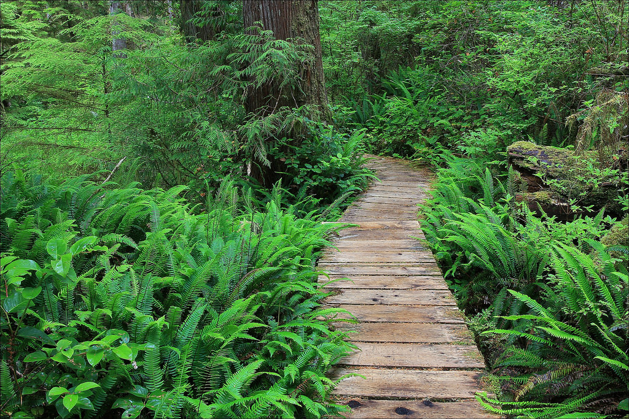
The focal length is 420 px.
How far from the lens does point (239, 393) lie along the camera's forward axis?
2.29 meters

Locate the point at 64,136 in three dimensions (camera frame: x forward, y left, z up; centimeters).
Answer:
(730, 436, 128)

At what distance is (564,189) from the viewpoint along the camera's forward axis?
457 cm

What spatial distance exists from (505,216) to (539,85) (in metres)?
3.21

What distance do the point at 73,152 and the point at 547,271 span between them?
6.74 meters

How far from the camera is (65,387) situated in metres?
2.05

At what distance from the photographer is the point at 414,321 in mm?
3164

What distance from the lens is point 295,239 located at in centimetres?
418

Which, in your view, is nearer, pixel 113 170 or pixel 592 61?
pixel 113 170

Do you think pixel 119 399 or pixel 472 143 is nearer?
pixel 119 399

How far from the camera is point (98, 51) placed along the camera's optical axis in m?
6.85

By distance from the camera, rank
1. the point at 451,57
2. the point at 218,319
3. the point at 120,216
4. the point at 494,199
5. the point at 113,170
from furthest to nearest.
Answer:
the point at 451,57 → the point at 494,199 → the point at 113,170 → the point at 120,216 → the point at 218,319

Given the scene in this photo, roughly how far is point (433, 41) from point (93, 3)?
8980 millimetres

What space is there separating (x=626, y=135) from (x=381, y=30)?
827cm

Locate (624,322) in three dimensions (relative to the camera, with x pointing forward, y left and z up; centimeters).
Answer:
(279, -206, -76)

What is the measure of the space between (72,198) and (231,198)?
1599 mm

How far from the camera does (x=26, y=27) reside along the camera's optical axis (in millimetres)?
9875

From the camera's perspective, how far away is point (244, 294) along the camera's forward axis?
3.20m

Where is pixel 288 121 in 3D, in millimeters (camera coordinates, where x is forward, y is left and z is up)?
(6215, 388, 1304)

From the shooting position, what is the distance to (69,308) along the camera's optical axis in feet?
8.11

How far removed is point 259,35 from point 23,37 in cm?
698

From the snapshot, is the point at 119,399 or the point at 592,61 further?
the point at 592,61

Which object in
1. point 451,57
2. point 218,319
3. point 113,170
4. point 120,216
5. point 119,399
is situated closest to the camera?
point 119,399
